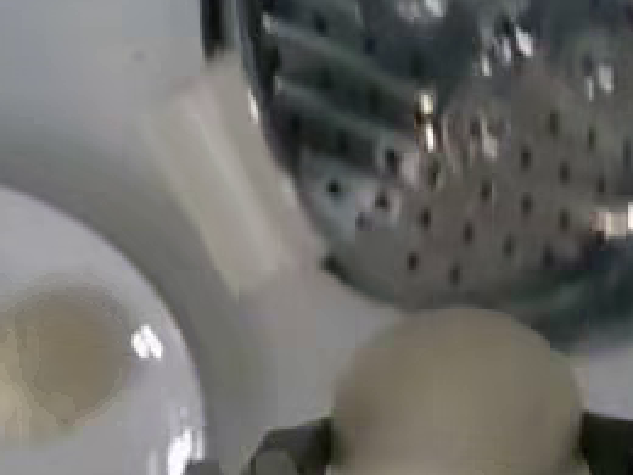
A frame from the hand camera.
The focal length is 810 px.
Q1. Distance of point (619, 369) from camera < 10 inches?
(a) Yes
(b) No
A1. b

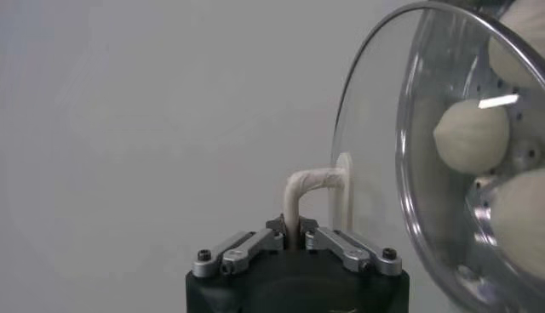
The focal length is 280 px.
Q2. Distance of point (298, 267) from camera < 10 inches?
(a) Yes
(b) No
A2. a

